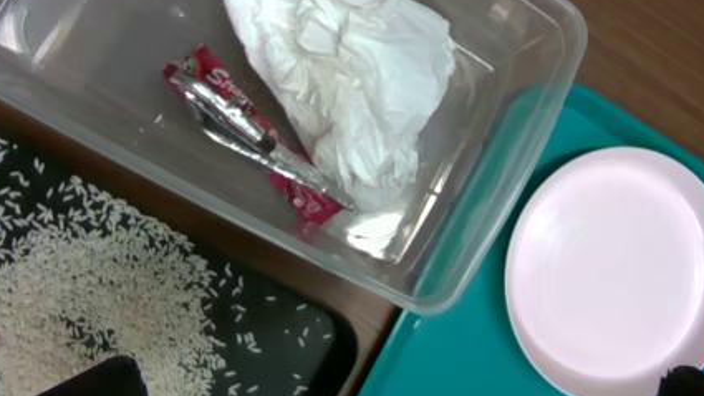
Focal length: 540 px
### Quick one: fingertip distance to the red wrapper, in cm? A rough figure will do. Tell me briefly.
About 25 centimetres from the red wrapper.

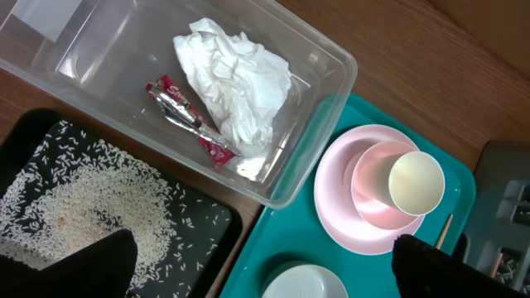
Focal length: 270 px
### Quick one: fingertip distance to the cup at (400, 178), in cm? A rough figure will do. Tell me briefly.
About 28 centimetres from the cup at (400, 178).

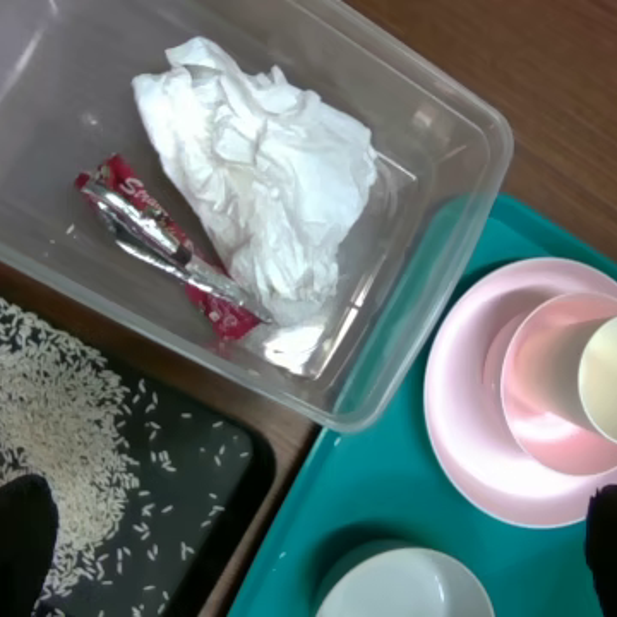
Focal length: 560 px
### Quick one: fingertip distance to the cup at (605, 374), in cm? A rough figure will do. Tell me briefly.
About 28 centimetres from the cup at (605, 374).

